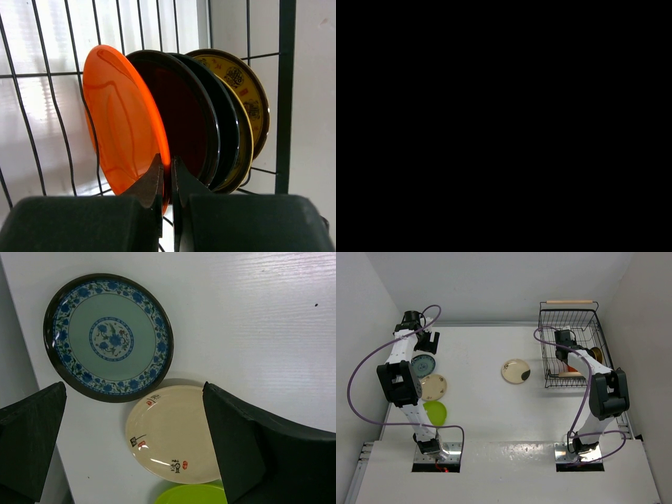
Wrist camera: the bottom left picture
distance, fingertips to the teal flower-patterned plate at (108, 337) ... 5.5 in
